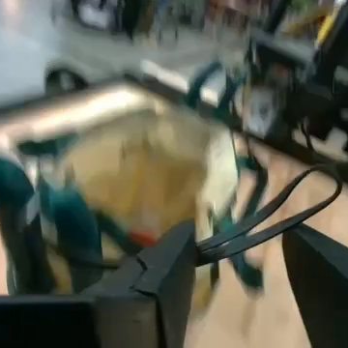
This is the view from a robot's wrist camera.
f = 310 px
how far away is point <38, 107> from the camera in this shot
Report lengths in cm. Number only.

55.1

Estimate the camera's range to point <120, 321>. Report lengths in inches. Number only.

1.7

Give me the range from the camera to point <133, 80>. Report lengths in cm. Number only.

75.0

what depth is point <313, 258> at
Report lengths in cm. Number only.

7.7

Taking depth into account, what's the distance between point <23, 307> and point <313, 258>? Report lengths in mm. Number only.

66

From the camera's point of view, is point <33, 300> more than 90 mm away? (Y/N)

N

